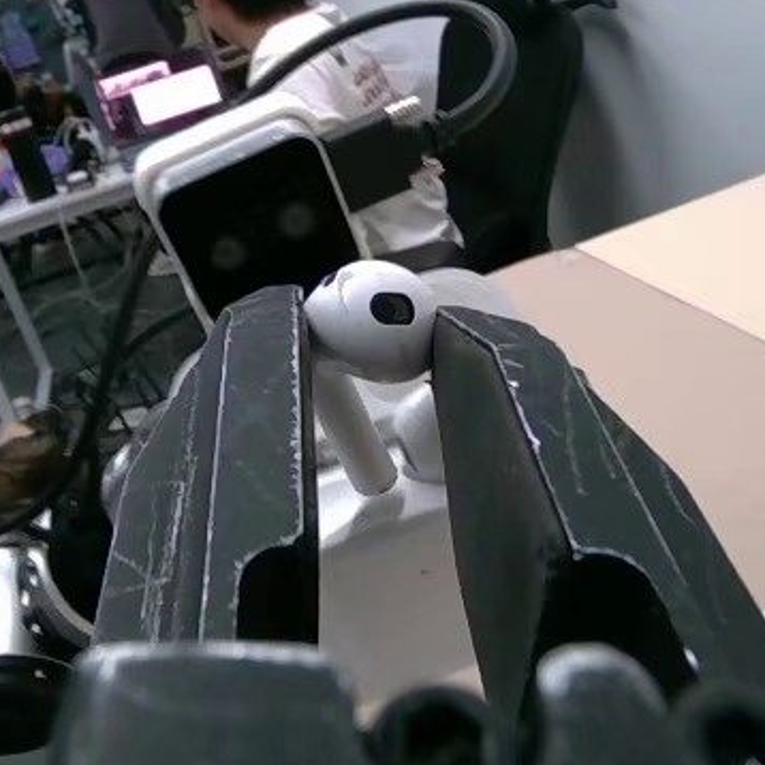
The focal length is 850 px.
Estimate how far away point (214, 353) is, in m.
0.08
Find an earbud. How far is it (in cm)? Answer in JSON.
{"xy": [372, 313], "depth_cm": 9.9}
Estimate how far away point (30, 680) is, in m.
0.32
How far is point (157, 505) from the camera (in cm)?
6.3
